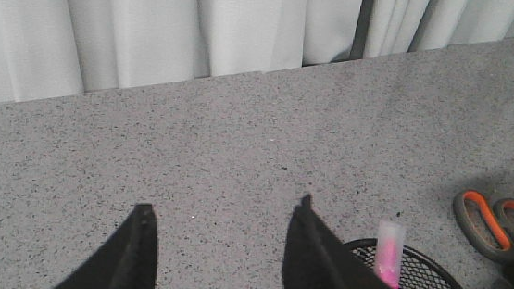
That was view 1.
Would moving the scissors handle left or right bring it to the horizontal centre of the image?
Left.
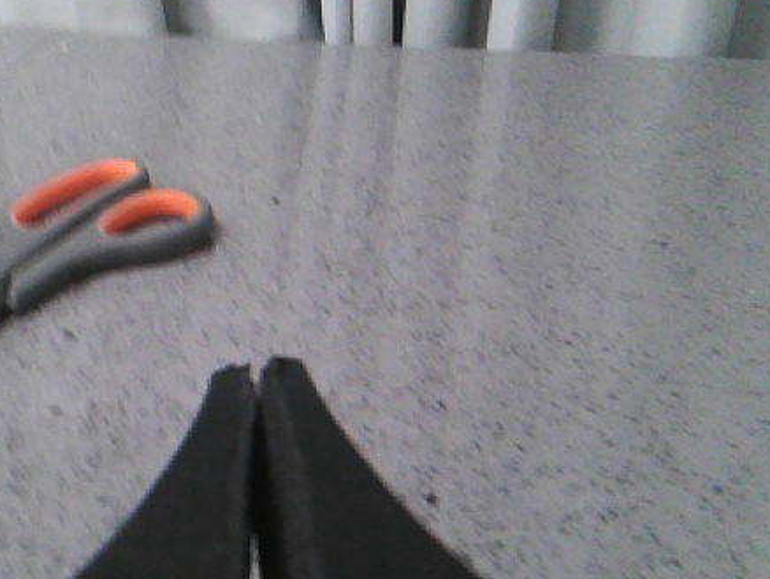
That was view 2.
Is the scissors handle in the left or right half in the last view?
Left.
